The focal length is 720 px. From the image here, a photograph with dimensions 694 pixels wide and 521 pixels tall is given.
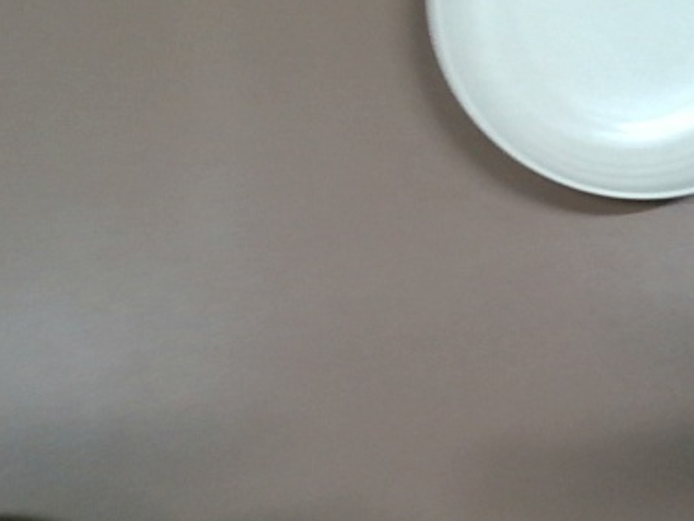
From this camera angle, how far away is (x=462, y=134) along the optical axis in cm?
36.8

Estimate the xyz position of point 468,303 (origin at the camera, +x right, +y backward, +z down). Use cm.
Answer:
(6.1, -35.9, 2.2)

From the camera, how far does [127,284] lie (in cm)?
38.4

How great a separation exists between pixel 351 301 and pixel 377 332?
2.1 cm

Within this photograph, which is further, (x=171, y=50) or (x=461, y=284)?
(x=171, y=50)

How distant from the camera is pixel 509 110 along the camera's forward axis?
1.160 feet

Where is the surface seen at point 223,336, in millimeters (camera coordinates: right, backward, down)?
(-62, -374, 39)

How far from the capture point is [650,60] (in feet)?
1.166

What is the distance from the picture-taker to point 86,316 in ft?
1.263

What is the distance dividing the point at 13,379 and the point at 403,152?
0.233 m

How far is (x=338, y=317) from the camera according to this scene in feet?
1.203

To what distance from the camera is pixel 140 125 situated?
39.1 centimetres

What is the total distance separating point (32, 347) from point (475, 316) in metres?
0.230

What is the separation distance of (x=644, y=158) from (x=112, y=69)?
277mm

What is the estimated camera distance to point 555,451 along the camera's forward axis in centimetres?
34.5

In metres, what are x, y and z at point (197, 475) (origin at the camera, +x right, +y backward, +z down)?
(-0.076, -0.368, 0.110)

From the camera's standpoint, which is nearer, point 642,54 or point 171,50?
point 642,54

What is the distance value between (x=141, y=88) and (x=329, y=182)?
0.110 metres

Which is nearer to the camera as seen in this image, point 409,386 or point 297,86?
point 409,386

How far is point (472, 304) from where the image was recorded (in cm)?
35.8

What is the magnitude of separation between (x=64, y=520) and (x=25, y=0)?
0.893 ft
